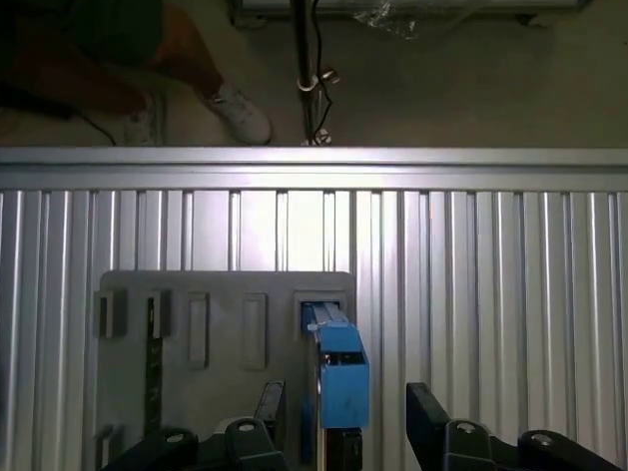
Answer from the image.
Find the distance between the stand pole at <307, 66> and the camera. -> roughly 0.445 meters
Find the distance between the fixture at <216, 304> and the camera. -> roughly 0.310 meters
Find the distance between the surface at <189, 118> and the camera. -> roughly 1.163 meters
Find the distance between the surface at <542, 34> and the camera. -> roughly 1.175 meters
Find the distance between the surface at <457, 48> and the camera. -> roughly 1.165 meters
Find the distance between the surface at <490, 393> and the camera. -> roughly 0.316 meters
